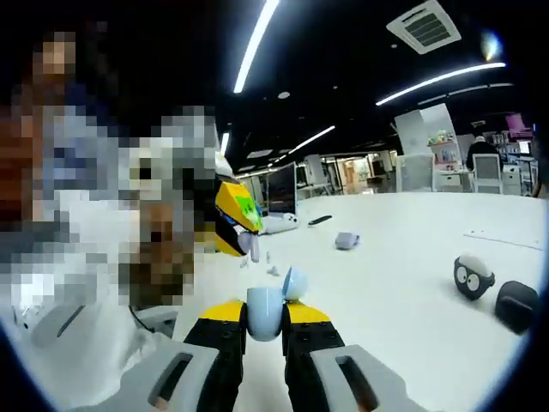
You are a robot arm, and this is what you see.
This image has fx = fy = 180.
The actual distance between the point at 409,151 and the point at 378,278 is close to 206 inches.
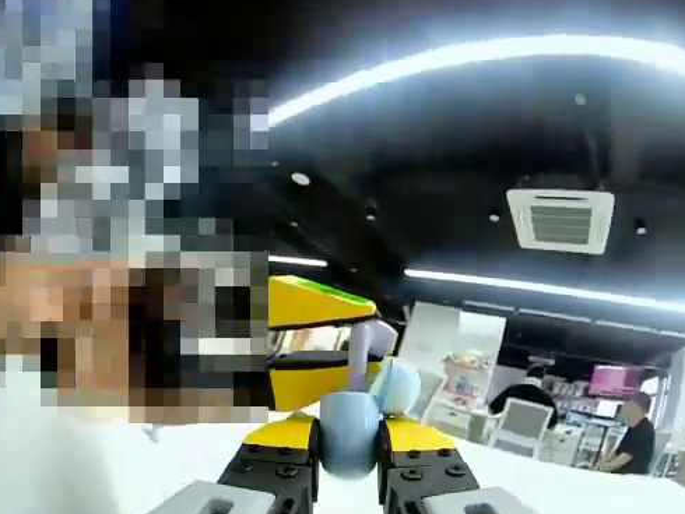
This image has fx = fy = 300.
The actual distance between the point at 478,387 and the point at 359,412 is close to 158 inches.
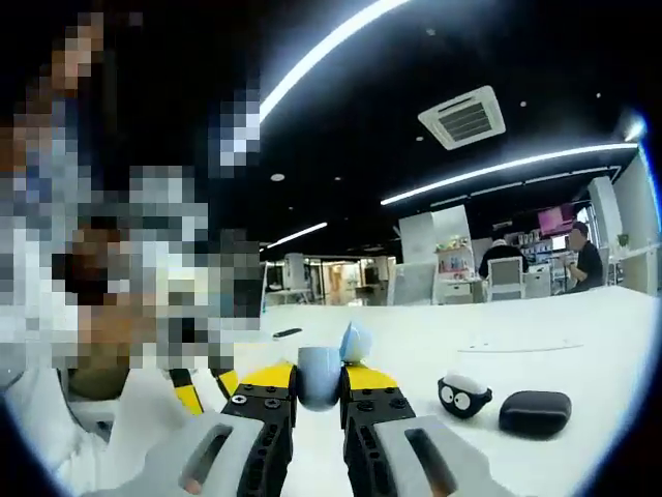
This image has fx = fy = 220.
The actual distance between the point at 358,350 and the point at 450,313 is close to 32 inches.
